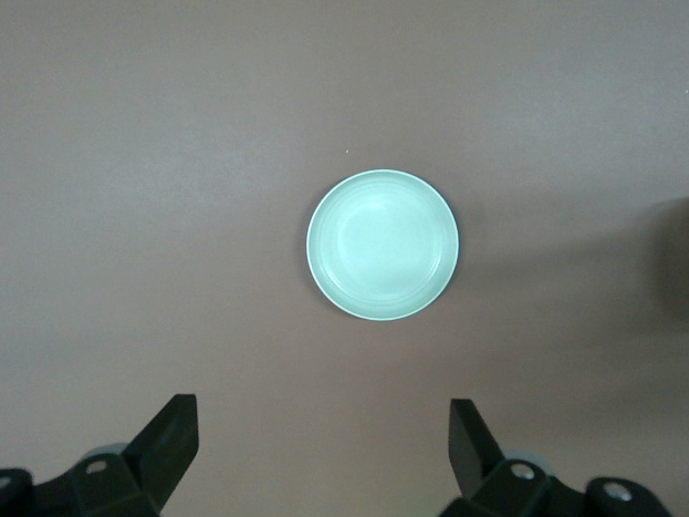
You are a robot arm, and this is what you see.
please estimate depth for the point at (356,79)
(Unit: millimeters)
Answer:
510 millimeters
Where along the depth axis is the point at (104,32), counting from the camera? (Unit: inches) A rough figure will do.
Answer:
20 inches
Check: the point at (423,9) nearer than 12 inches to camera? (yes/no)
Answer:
No
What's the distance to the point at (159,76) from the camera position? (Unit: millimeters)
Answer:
519 millimeters
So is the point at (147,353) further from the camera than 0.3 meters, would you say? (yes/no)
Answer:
Yes
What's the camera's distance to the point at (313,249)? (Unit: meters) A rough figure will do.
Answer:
0.53 meters
